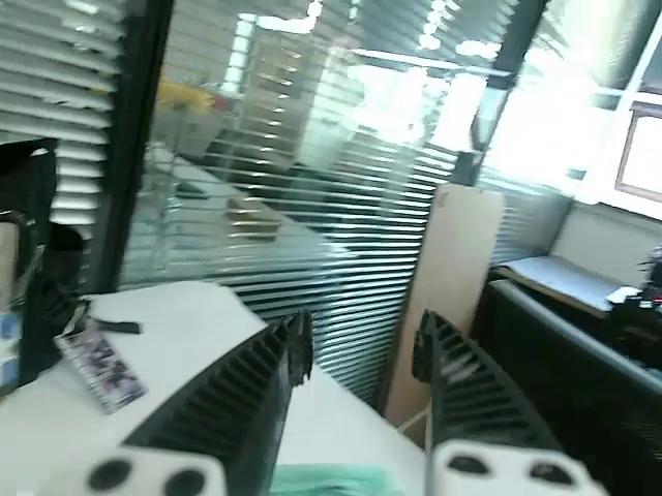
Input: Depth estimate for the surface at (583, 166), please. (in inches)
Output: 65.9 inches
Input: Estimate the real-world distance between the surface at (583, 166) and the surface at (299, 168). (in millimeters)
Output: 1261 millimeters
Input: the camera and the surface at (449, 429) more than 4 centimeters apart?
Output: Yes
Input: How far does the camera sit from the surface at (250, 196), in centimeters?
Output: 80.5 centimeters
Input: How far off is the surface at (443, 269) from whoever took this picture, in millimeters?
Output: 1162 millimeters
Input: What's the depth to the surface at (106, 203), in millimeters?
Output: 637 millimeters
